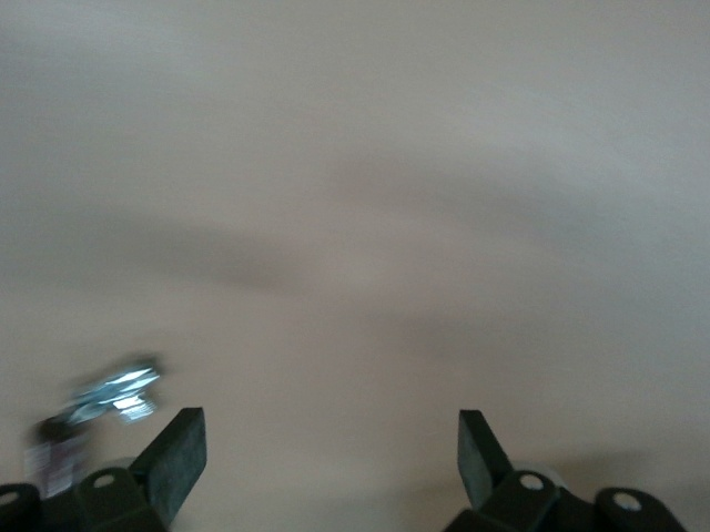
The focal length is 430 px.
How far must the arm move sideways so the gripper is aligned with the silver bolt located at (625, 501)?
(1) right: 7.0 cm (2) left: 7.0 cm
1
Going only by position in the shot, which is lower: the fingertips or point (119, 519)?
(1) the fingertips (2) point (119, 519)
2
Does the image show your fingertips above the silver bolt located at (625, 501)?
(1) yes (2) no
1
